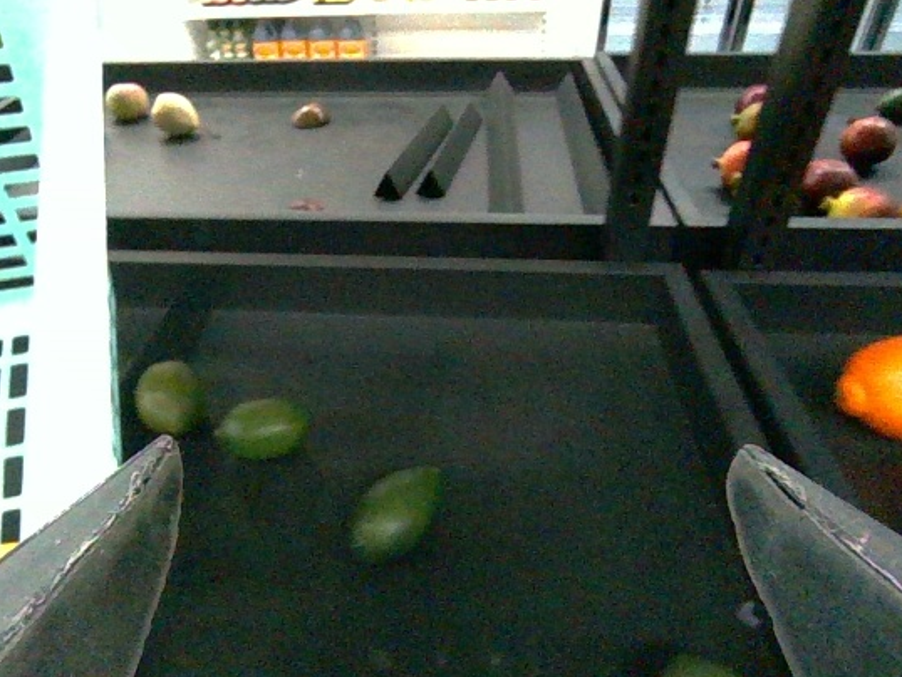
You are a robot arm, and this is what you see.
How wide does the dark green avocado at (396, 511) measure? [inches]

I'd put it at 2.3 inches.

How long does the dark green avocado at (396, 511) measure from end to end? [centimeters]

That's around 8.6 centimeters.

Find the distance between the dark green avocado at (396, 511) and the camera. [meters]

0.548 meters or so.

